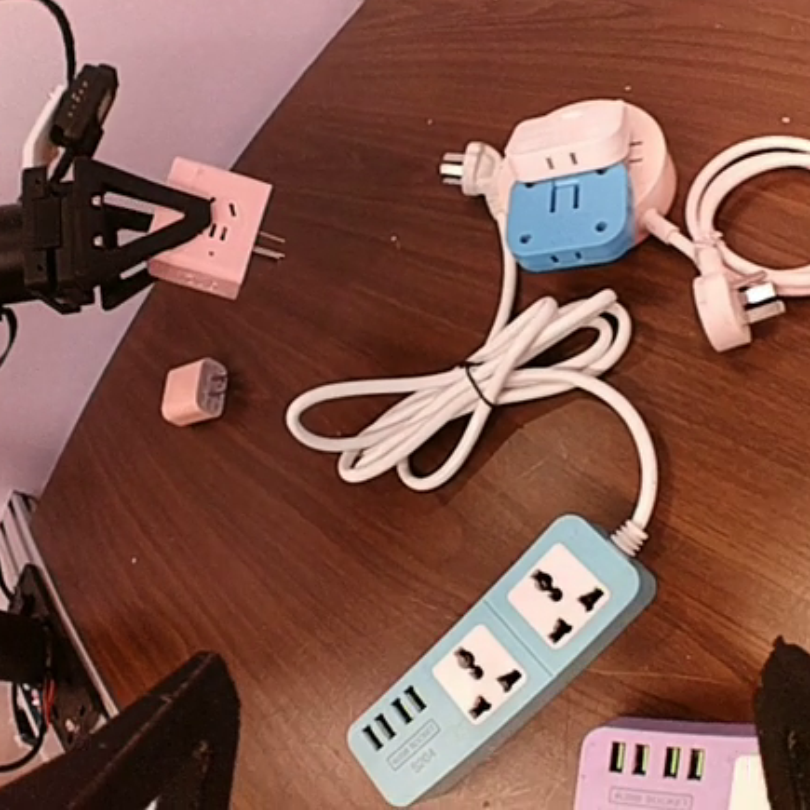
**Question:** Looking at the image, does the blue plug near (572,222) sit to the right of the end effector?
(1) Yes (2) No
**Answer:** 1

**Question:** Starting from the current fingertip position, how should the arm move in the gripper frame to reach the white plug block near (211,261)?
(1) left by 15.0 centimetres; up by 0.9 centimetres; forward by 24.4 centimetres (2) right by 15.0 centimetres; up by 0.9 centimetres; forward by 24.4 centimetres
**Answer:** 1

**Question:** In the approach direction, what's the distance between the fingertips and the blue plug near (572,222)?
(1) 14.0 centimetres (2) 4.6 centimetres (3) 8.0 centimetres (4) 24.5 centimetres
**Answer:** 4

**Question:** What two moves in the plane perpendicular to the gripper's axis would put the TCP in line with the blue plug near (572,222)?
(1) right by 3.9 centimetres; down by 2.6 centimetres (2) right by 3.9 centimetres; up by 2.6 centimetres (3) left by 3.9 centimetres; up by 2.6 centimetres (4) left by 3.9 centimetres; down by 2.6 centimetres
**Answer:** 2

